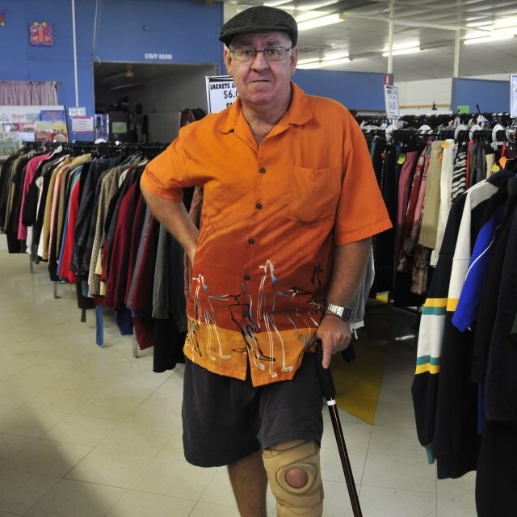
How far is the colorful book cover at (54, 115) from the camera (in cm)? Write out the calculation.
Edge pixels: (39, 115), (66, 115)
True size ≈ 34.1 cm
Size in pixels = 66 - 39 = 27 px
Focal length ≈ 630 px
Distance = focal length * true size / size in pixels = 630 * 34.1 / 27 = 795.7 cm
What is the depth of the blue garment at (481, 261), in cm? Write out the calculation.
Edge pixels: (497, 208), (460, 331)
True size ≈ 37.9 cm
Size in pixels = sqrt((497 - 460)^2 + (331 - 208)^2) = 128 px
Distance = focal length * true size / size in pixels = 630 * 37.9 / 128 = 186.5 cm
